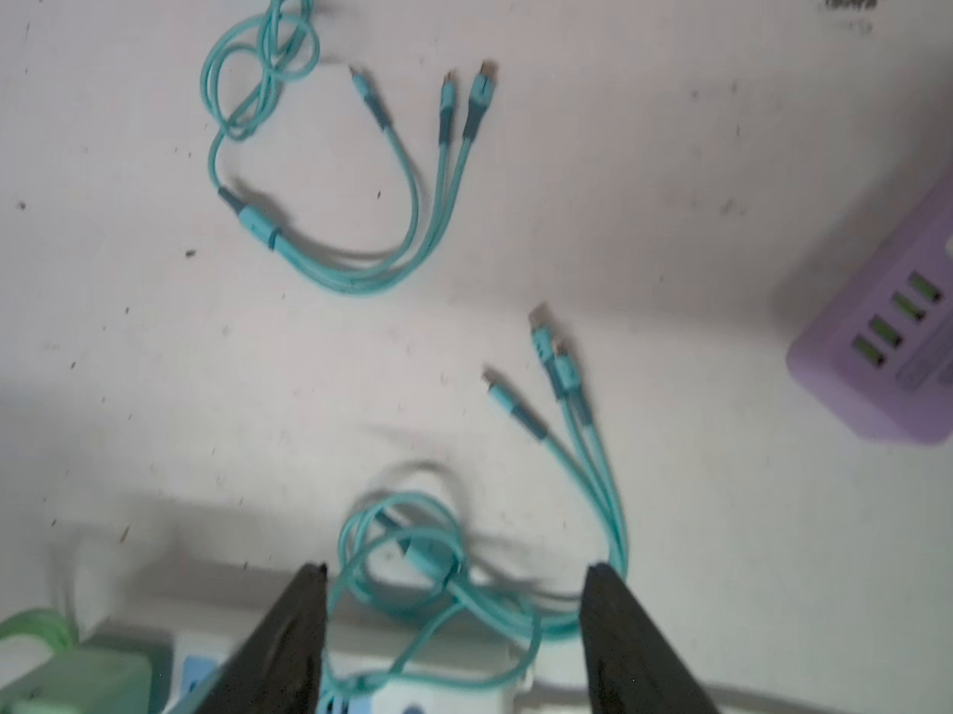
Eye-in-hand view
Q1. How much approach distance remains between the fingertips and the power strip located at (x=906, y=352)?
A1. 9.7 cm

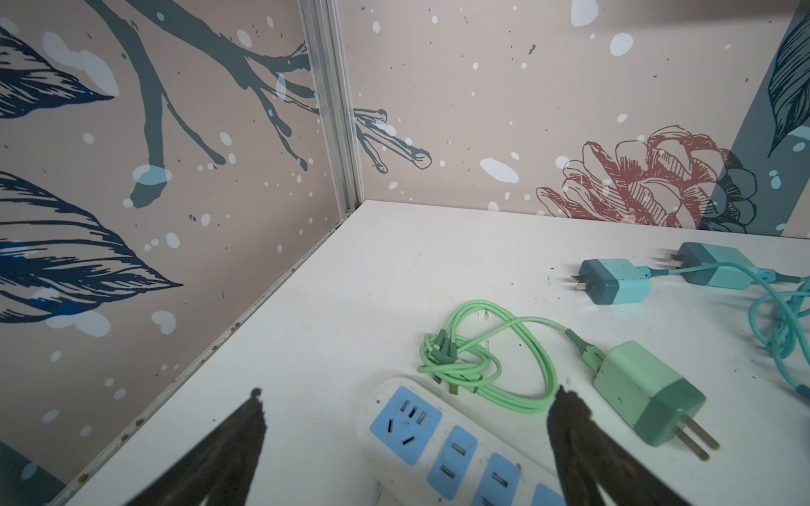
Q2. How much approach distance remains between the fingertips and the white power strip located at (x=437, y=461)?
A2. 3.0 cm

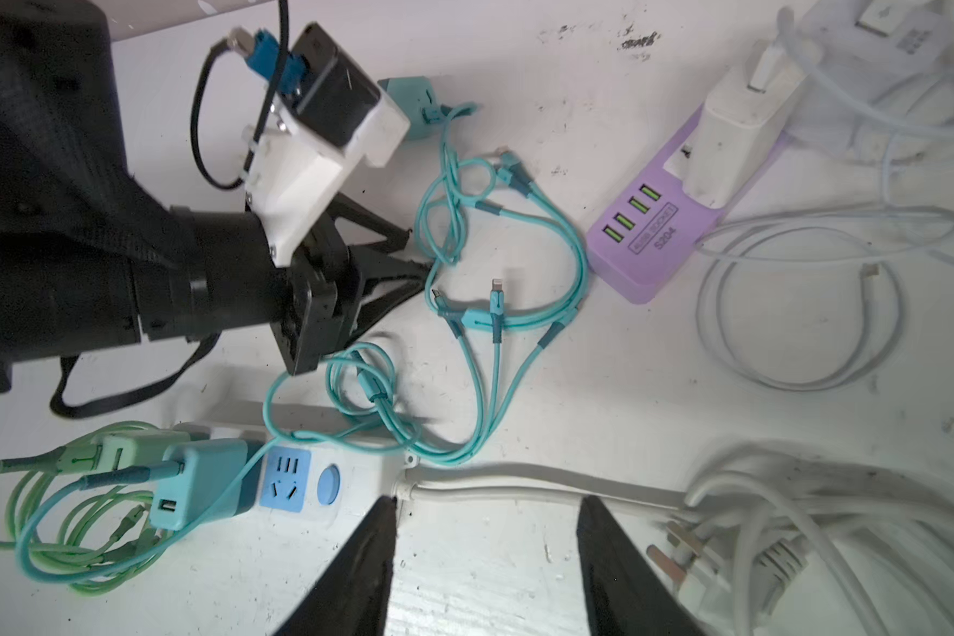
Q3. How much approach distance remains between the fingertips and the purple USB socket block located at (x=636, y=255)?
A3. 13.2 cm

